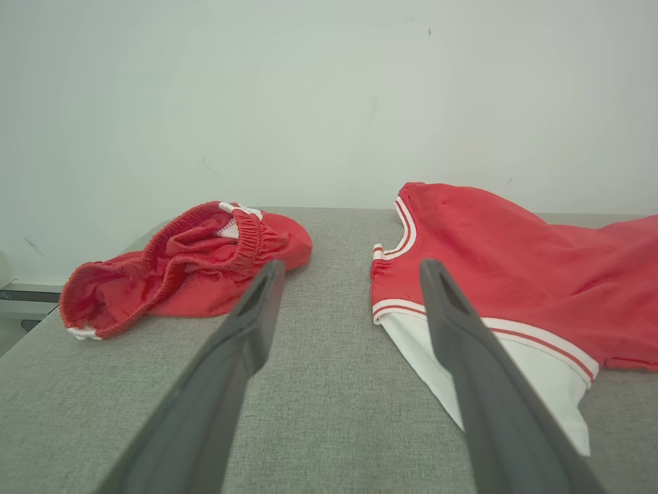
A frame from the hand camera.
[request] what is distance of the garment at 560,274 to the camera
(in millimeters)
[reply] 295 mm
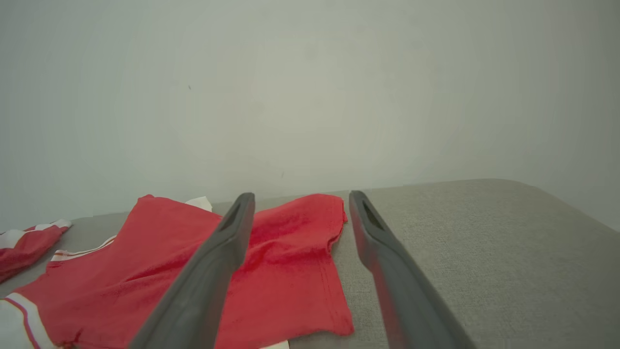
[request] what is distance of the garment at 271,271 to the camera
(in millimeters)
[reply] 270 mm
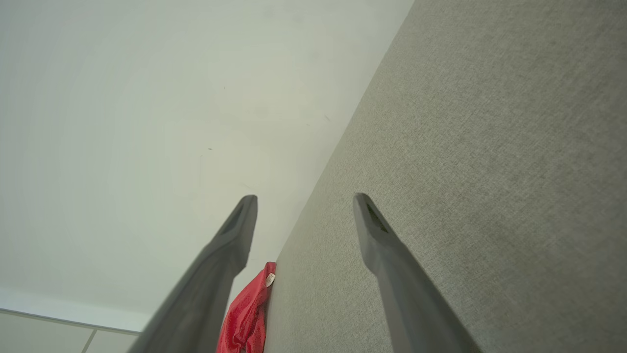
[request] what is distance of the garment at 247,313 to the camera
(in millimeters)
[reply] 509 mm
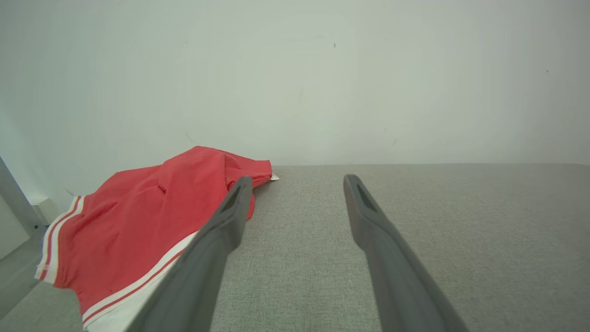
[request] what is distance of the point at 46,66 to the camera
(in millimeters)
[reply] 565 mm
